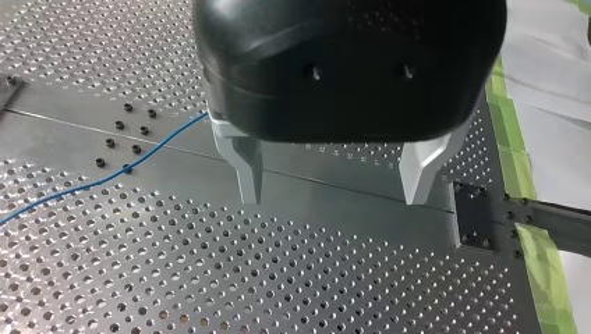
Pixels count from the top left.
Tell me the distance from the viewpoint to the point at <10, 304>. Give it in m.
0.390m
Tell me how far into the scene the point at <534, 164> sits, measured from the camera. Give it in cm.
65.6cm
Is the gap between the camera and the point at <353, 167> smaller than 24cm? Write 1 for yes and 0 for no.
0
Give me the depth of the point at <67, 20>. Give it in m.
0.605m
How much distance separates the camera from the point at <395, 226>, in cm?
53.5cm
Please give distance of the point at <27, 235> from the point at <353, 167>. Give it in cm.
38.3cm
